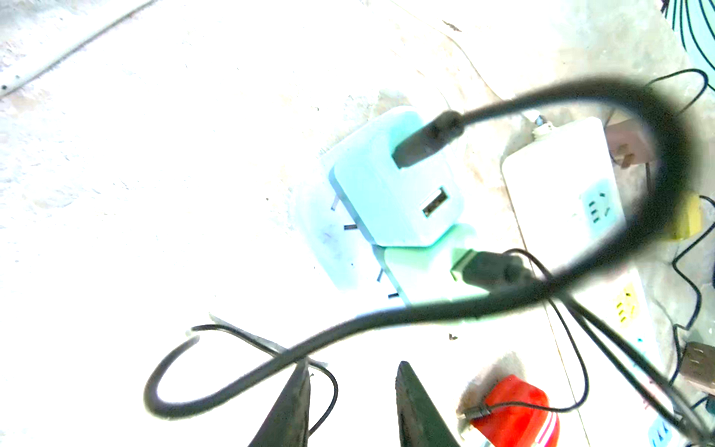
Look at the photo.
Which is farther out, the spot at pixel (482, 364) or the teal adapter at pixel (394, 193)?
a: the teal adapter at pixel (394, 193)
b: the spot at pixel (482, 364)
b
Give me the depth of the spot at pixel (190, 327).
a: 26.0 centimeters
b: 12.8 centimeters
b
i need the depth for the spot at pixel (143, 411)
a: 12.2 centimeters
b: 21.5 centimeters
a
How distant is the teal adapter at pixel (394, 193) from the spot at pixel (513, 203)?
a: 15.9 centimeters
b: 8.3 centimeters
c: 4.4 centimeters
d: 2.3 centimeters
a
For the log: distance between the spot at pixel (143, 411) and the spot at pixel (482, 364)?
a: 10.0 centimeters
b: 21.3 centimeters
b
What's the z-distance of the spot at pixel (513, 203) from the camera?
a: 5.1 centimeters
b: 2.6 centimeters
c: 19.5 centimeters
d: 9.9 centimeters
c
